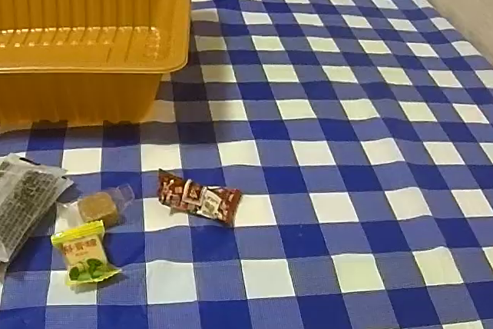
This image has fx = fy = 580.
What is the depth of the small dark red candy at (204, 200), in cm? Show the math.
Physical size ≈ 5.2 cm
Edges: (157, 188), (237, 209)
Apparent size = √((237 − 157)² + (209 − 188)²) = 83 px
Distance from the camera = focal length × physical size / apparent size = 580 × 5.2 / 83 = 36.3 cm
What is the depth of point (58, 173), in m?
0.37
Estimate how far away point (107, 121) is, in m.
0.43
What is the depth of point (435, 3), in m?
0.61
